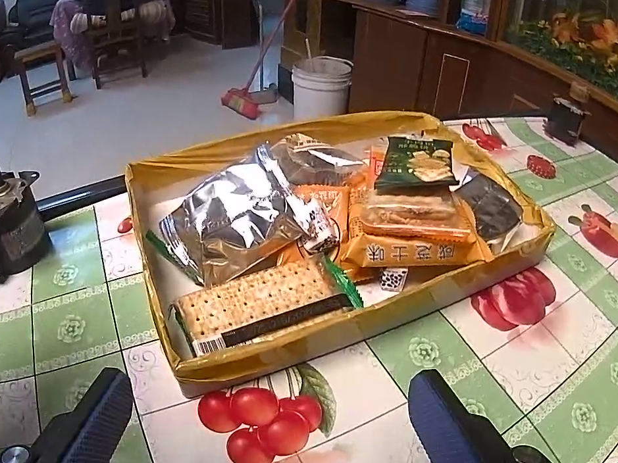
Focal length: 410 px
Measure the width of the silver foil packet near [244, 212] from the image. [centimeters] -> 8.6 cm
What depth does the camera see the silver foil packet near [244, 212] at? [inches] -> 9.6 in
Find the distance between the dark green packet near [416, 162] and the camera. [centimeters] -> 24.7 cm
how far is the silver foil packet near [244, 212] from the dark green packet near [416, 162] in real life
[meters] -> 0.117 m
